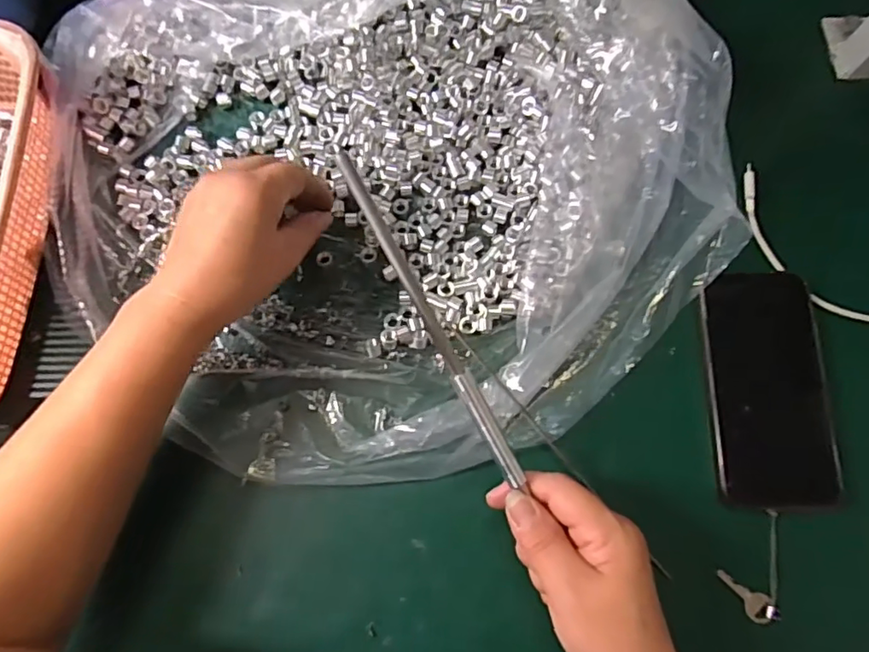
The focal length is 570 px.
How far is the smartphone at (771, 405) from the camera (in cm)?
38.2
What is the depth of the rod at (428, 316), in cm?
30.2
